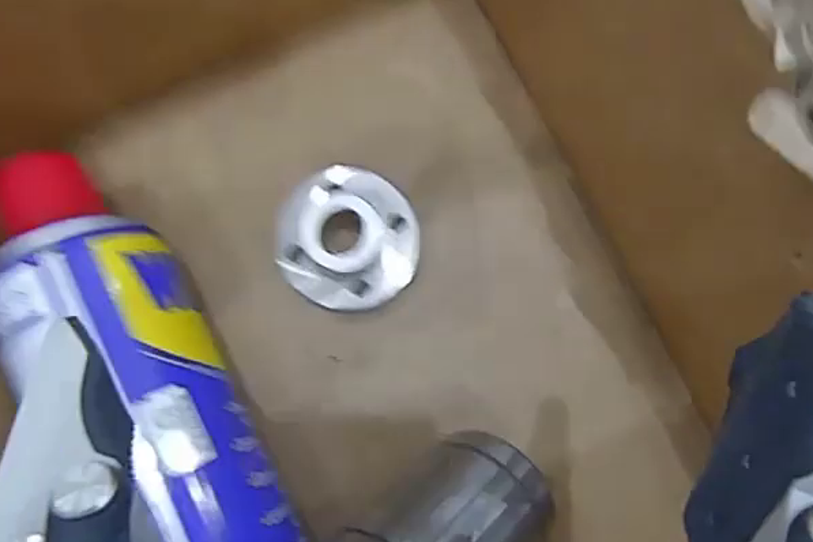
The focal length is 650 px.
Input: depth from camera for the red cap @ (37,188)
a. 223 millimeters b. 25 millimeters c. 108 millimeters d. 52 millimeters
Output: a
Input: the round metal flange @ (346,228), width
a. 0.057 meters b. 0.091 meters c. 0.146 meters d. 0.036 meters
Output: a
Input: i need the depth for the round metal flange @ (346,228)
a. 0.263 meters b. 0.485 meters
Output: a
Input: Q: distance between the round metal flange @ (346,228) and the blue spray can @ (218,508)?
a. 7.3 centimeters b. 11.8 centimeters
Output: b
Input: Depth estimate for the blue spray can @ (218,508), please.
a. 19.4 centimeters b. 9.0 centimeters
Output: a
